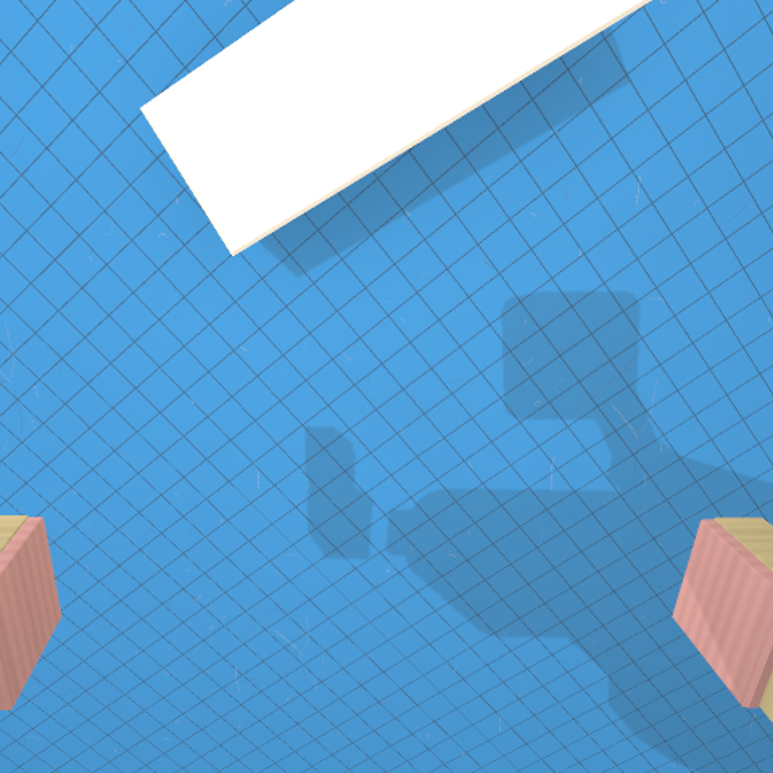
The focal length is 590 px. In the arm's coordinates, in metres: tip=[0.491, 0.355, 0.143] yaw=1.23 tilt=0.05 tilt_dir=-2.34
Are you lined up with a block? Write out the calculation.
Block: pixel (348, 95)
Going straight down, the gripper lands at: (354, 343)
Offset right in the picture ≈ -0.005 m
Offset up in the picture ≈ 0.072 m
Picture right, in the arm's axes = (cos(yaw), sin(yaw)) = (cos(1.23), sin(1.23)) = (0.334, 0.942)
Picture up, in the arm's axes = (-sin(yaw), cos(yaw)) = (-0.942, 0.334)
Move = offset right · picture right + offset up · picture up = -0.005 · (0.334, 0.942) + 0.072 · (-0.942, 0.334) = (-0.069, 0.019) m
New position = tip + move = (0.491, 0.355) + (-0.069, 0.019) = (0.422, 0.374) m
Distance to move = √((-0.069)² + 0.019²) = 0.072 m
Lined up (within 0.02 m)? 0.072 ≥ 0.02, so no
